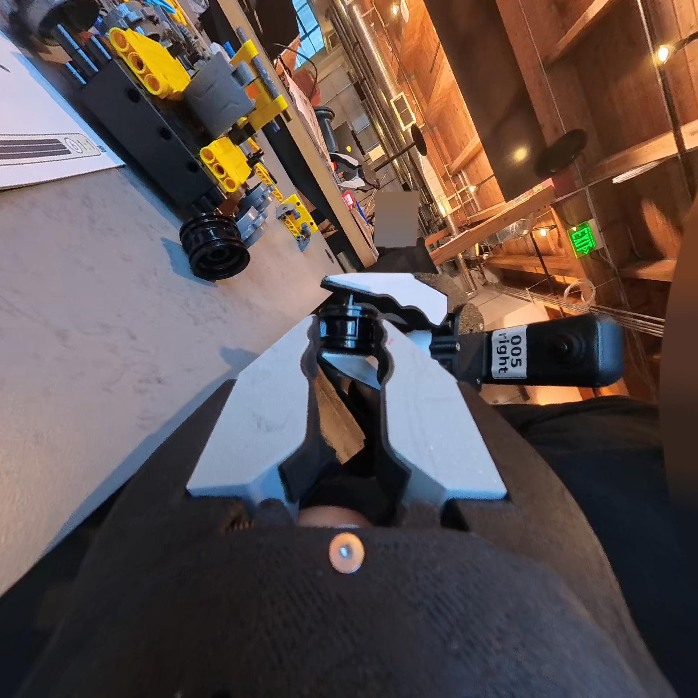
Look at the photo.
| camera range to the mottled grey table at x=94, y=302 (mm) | 98 |
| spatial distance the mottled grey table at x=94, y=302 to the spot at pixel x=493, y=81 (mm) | 4621 |
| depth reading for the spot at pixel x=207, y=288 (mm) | 161 |
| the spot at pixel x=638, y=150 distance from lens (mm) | 2613 |
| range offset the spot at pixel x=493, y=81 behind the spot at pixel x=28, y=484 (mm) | 3174 |
